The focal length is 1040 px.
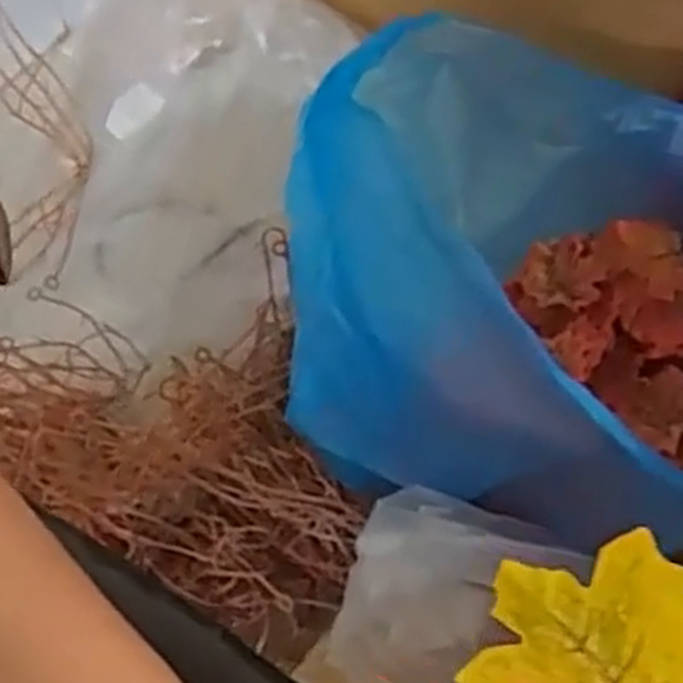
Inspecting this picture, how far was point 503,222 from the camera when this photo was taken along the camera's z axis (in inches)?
44.85

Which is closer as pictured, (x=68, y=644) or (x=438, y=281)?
(x=68, y=644)

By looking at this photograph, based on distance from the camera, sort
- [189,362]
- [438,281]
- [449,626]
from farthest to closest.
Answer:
[189,362] > [438,281] > [449,626]

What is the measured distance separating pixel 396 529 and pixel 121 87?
78.0cm

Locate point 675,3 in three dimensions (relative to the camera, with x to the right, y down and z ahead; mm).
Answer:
(344, -349, 1081)

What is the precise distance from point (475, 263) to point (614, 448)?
0.17 meters

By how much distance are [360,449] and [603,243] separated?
1.195ft

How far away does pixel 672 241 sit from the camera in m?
1.07

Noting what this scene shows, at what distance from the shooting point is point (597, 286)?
1.10 m

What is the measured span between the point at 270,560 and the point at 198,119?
61.8 cm

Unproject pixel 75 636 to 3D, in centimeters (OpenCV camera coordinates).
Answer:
(-8.1, 9.0, 31.7)

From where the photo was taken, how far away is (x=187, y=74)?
135.0cm

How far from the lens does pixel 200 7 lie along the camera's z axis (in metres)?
1.38

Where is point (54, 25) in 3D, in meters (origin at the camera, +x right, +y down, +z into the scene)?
(-0.363, -0.400, 1.310)

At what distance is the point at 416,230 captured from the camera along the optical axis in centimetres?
84.2

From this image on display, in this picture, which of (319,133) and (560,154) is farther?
(560,154)

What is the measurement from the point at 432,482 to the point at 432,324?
134 mm

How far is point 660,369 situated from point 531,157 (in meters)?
0.26

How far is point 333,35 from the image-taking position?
1.36 m

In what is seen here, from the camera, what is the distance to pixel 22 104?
1.24 m

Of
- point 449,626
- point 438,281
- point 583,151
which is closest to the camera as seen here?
point 449,626

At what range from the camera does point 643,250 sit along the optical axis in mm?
1069
